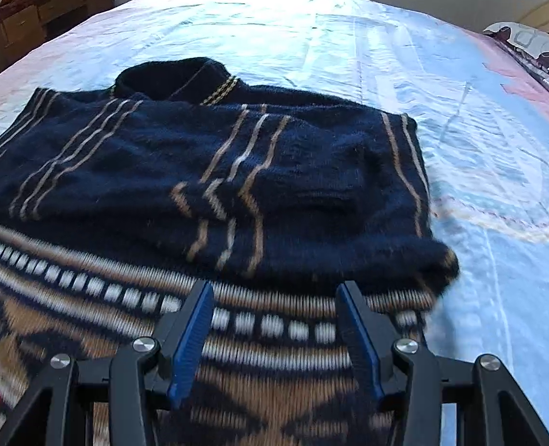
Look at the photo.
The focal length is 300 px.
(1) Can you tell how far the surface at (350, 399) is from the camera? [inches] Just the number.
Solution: 4
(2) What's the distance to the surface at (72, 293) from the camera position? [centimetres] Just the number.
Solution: 13
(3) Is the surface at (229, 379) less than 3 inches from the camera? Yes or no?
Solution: no
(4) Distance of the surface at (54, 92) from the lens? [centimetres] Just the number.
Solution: 26
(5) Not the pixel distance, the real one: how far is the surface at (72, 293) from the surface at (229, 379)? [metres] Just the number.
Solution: 0.10
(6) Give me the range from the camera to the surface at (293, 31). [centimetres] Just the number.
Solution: 47
